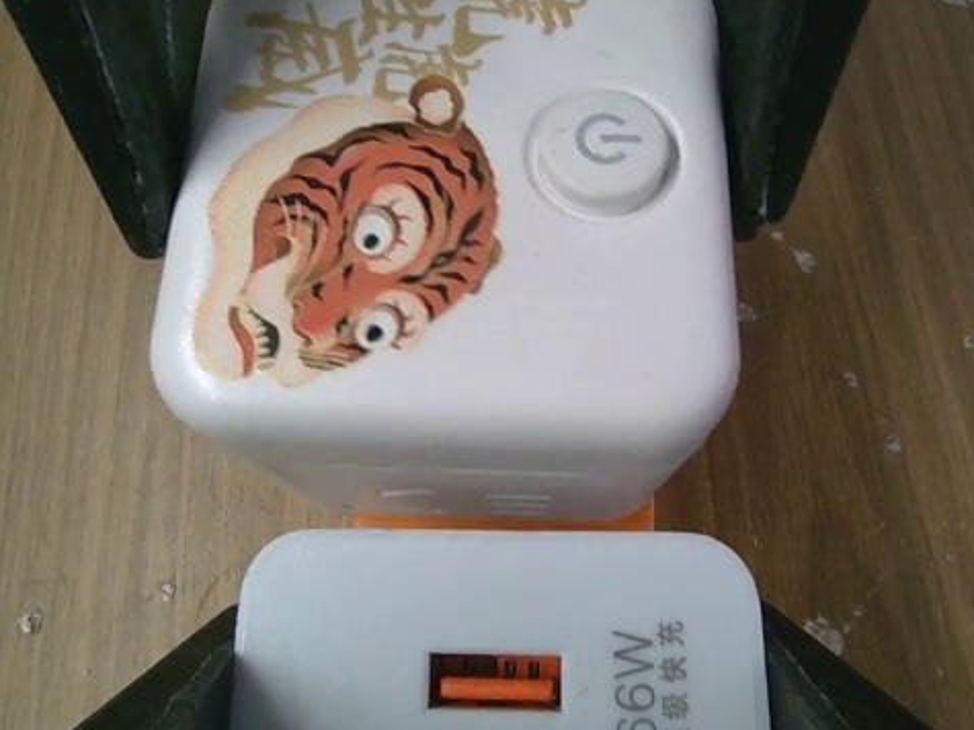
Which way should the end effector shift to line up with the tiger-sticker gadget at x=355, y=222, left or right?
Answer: left
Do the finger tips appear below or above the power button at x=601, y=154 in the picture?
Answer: below
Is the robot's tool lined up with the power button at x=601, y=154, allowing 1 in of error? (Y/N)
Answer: N
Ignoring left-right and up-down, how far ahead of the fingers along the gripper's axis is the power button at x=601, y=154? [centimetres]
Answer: 0.7
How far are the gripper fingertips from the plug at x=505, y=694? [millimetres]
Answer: 21
